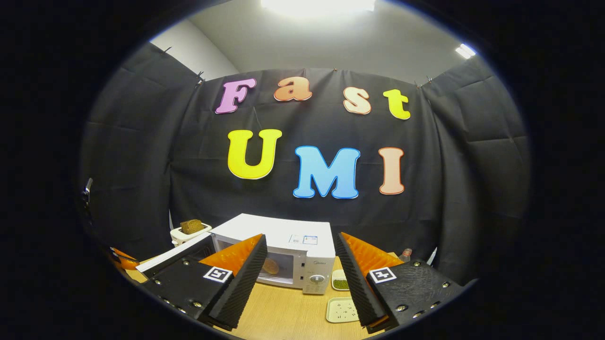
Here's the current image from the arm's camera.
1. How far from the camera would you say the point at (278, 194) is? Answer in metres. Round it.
I'd estimate 0.77 m.
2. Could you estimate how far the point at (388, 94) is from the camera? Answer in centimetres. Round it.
Estimated at 74 cm.
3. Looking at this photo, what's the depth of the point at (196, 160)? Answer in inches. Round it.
The depth is 31 in.
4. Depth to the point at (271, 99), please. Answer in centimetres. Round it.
It's roughly 79 cm from the lens.
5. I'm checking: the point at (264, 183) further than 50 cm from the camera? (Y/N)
Y
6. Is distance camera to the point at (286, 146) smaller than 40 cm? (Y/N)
N
